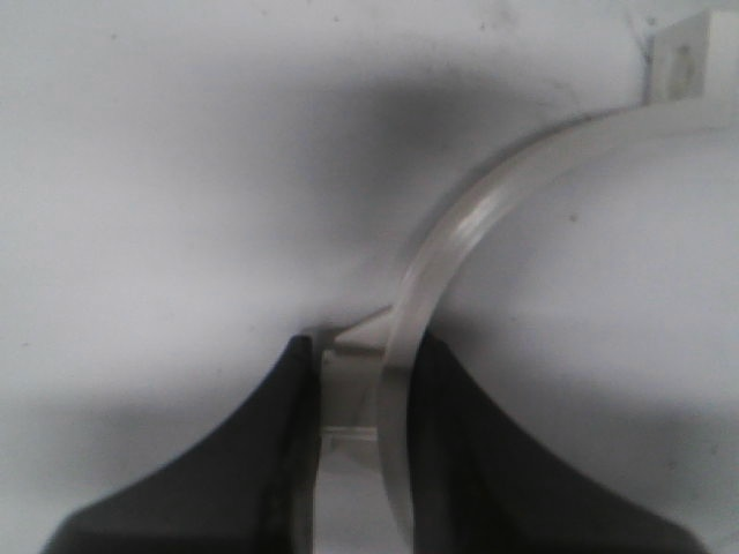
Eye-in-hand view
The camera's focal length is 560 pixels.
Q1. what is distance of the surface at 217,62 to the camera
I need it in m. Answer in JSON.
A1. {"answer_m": 0.116}

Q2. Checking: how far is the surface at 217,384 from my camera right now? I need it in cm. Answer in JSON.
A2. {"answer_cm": 12.4}

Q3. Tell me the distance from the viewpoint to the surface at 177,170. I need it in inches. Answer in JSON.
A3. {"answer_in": 4.6}

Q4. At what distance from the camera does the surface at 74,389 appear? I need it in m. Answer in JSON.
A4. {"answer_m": 0.123}

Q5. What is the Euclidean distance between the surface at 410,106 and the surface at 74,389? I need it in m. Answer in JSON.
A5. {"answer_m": 0.094}

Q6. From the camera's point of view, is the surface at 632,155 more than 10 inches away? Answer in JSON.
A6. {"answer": false}

